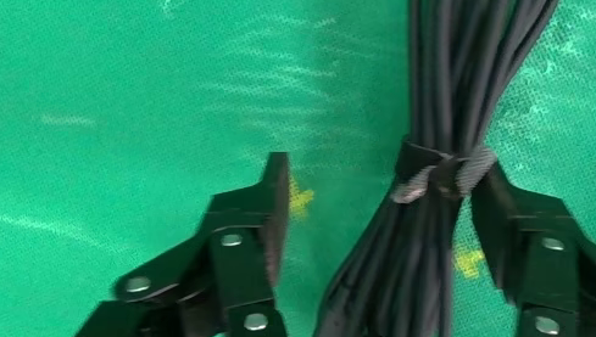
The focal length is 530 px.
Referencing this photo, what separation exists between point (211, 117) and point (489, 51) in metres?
0.097

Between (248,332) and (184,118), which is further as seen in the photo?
(184,118)

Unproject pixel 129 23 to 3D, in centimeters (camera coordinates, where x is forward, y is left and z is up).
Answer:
(18.8, 5.7, 5.0)

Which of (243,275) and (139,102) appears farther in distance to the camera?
(139,102)

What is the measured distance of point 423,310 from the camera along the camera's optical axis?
0.163 m

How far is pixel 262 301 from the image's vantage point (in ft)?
0.329

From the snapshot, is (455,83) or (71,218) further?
(71,218)

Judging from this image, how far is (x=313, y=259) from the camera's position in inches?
7.74

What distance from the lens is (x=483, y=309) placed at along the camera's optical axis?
0.188 m

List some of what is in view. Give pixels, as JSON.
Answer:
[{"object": "cable", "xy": [473, 40]}]

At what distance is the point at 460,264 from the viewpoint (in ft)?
0.611

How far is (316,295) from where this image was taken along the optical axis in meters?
0.200

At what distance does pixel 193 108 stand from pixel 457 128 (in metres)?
0.092

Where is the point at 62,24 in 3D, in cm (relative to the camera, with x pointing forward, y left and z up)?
(19.2, 8.1, 5.0)

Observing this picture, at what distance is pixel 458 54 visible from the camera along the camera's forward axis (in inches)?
6.03

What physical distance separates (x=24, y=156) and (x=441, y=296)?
0.158m

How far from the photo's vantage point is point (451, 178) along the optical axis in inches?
6.05

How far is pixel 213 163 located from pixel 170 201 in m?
0.022
